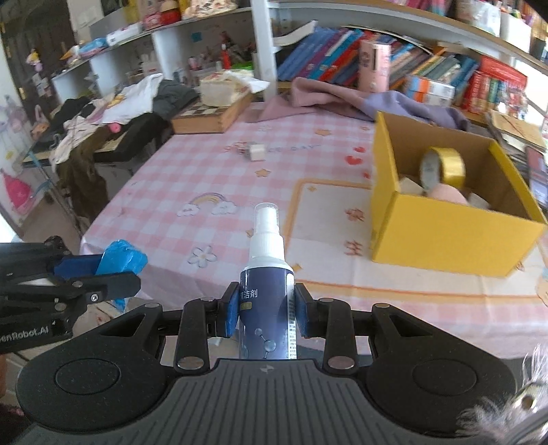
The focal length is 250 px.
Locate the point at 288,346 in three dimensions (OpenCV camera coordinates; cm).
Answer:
(1.1, 5.6, 11.2)

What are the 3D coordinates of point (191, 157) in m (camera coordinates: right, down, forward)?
(-0.163, -0.155, 0.529)

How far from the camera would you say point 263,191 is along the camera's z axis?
42.6cm

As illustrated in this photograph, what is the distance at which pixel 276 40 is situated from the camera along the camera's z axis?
1.922ft

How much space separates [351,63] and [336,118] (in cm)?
22.0

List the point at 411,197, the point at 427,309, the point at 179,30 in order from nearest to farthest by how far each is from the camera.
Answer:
the point at 411,197
the point at 427,309
the point at 179,30

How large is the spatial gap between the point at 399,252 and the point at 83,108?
1066 millimetres

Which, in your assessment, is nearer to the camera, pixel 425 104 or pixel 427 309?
pixel 427 309

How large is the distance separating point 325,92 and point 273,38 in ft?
0.76

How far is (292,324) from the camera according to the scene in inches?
4.65

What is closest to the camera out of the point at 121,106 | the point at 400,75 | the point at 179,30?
the point at 400,75

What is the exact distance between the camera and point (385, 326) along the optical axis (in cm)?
7.3

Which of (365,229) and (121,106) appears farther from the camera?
(121,106)

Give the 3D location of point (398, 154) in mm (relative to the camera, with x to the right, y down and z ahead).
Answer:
(236, -132, 403)

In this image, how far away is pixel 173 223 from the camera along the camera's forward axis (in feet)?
1.30

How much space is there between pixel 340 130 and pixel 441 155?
0.922 feet

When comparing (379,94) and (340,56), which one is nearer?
(379,94)

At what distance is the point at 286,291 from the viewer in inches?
4.86

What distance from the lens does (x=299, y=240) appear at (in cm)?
35.0

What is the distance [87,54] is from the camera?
697mm

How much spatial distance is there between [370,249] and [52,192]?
1.25m

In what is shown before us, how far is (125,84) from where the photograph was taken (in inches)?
37.65

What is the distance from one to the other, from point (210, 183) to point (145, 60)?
79.4 centimetres
